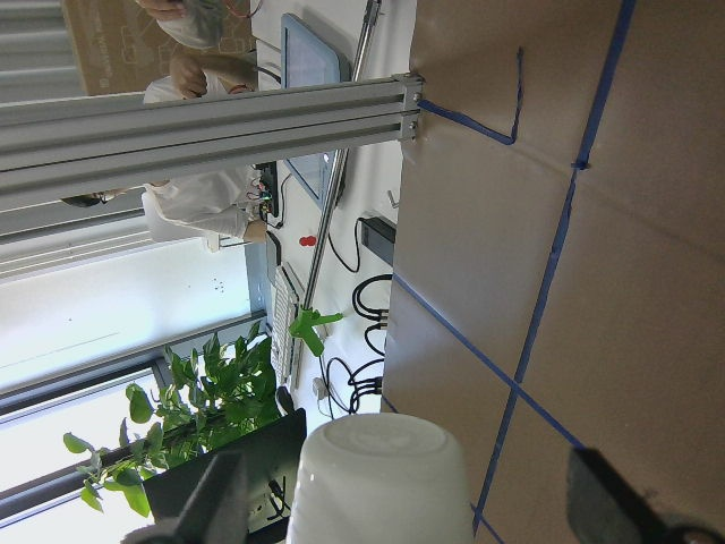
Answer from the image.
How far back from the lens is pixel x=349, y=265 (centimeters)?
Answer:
100.3 centimeters
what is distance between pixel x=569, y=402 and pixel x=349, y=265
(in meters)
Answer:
0.566 meters
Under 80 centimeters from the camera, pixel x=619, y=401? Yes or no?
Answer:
yes
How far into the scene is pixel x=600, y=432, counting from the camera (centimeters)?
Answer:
47.7 centimeters
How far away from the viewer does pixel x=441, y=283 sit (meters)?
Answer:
0.633 meters
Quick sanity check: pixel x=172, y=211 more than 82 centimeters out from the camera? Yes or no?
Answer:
yes
